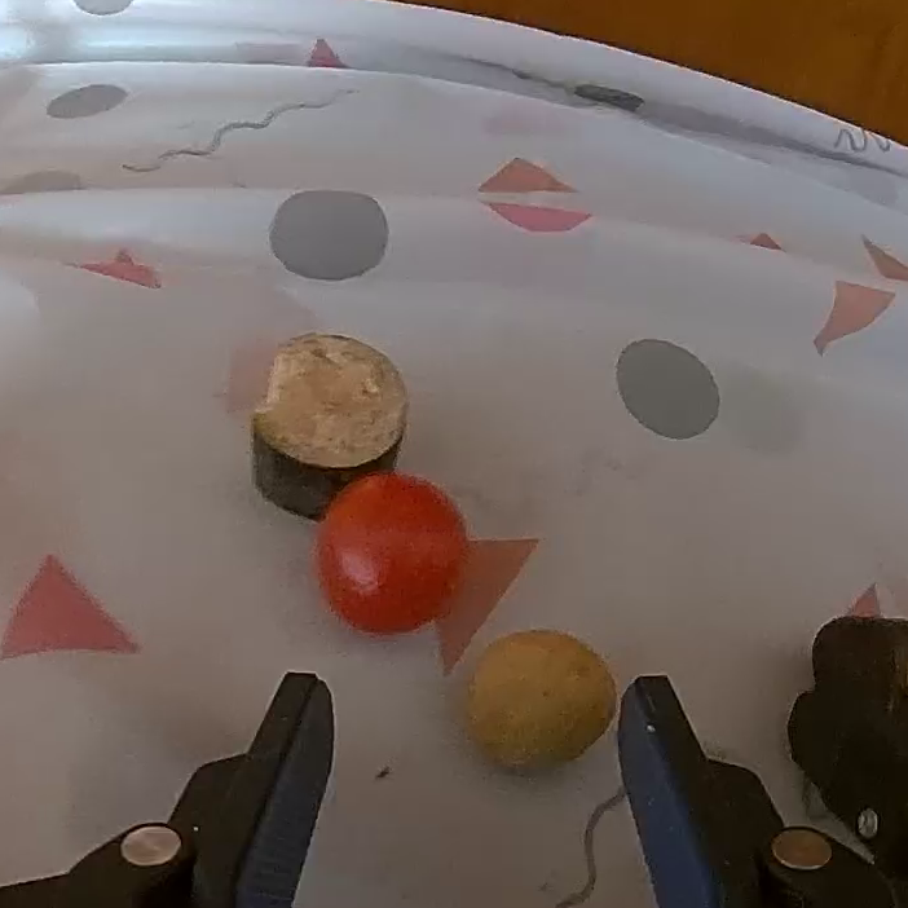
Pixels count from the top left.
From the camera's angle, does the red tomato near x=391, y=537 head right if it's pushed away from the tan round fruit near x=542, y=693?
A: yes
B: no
B: no
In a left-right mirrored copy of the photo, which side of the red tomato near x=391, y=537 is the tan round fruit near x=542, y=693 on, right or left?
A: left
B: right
A: left
